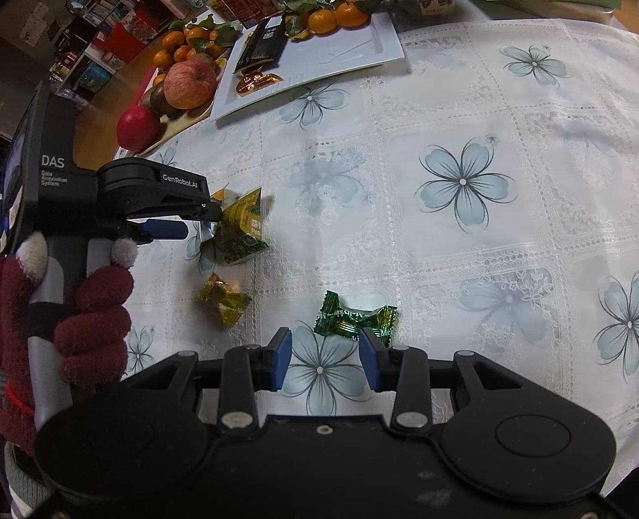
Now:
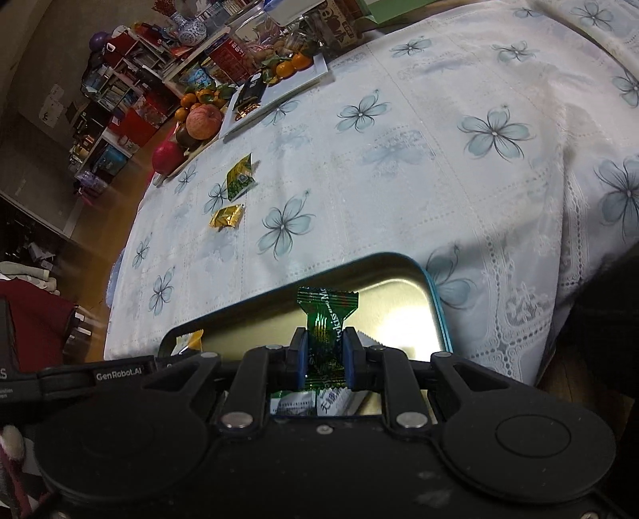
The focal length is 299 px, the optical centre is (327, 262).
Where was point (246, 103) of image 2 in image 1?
[256, 66]
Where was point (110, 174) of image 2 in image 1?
[91, 91]
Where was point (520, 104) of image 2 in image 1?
out of view
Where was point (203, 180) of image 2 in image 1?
hidden
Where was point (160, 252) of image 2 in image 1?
hidden
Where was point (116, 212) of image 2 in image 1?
[93, 136]
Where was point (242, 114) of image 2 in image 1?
[248, 83]
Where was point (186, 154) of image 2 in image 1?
[163, 120]
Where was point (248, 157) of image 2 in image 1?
[256, 193]
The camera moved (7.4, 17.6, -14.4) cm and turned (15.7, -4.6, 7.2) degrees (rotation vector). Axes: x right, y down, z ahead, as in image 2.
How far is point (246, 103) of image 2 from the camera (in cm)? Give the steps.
Match in image 1: (256, 66)
Lens distortion: too large to triangulate
Estimated depth ≈ 54.0 cm
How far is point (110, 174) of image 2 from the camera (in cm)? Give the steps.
Match in image 1: (91, 91)
Lens distortion: too large to triangulate
Estimated depth ≈ 271.4 cm
